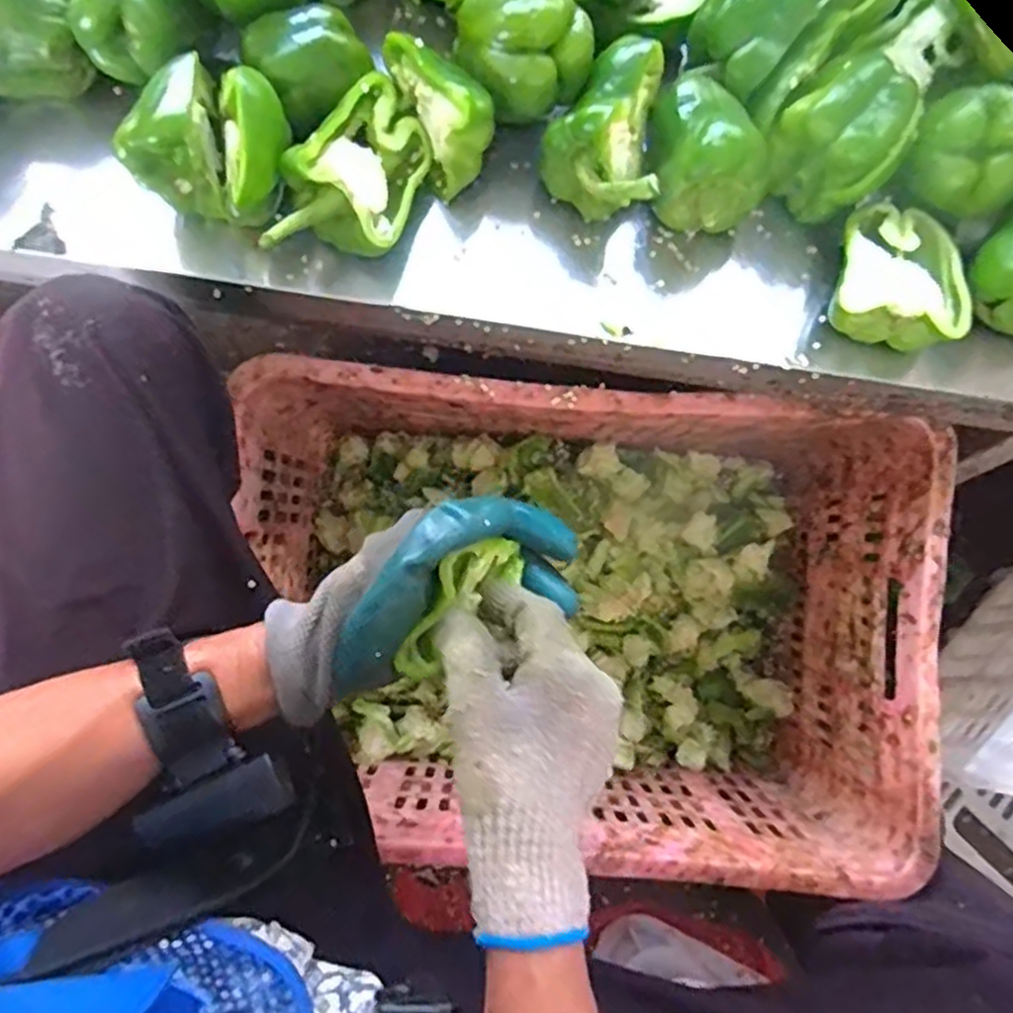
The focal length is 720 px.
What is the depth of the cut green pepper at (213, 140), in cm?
43.9
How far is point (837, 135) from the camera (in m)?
0.424
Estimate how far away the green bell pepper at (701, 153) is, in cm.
45.5
